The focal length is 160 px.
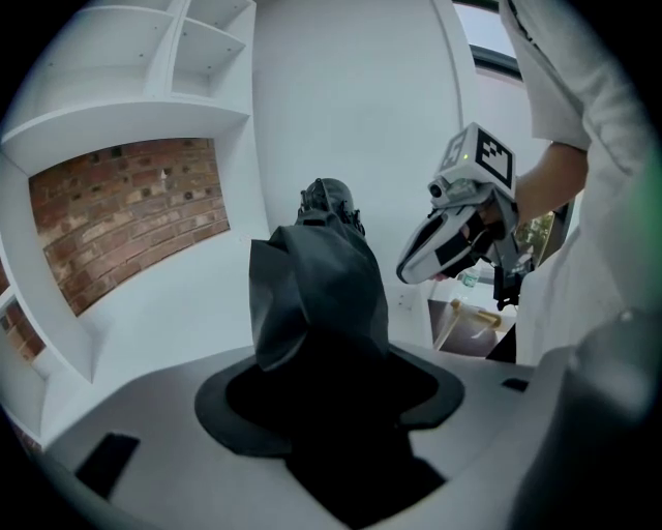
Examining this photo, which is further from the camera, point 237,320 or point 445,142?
point 445,142

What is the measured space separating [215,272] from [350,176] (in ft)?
2.307

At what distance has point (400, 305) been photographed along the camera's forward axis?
0.443 metres

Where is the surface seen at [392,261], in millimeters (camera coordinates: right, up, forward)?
(336, 17, 810)

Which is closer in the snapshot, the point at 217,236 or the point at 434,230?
the point at 434,230

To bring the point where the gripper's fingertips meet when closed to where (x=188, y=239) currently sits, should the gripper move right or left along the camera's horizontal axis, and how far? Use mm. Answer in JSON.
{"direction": "left", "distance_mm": 625}

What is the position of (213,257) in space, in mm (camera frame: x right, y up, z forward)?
(-492, 31, 569)

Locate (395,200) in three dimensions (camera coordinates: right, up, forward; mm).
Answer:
(307, 302, 674)

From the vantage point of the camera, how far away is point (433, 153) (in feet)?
1.700

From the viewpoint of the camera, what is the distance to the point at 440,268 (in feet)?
0.470

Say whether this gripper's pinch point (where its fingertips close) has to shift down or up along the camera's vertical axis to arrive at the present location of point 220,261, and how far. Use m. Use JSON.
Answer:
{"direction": "up", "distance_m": 0.066}

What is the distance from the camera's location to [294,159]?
737 millimetres

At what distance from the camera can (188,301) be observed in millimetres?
330

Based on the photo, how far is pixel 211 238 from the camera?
0.566m

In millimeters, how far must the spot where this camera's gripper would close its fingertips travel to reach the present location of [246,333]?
232

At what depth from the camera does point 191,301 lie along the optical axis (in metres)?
0.331

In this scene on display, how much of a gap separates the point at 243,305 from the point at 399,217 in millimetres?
726

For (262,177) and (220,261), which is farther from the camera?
(262,177)

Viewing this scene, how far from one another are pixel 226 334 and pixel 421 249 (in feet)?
1.132

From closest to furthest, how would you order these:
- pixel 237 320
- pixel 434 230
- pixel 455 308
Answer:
pixel 434 230, pixel 237 320, pixel 455 308

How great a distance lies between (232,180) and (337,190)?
63.6 cm

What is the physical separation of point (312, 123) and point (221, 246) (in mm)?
737

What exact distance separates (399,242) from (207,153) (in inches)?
40.67

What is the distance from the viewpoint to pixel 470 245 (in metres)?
0.134

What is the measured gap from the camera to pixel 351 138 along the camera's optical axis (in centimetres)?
60.8

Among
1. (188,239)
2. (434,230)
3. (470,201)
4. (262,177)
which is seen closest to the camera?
(470,201)

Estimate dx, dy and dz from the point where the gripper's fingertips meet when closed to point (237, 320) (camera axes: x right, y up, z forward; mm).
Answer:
(-200, -62, 175)
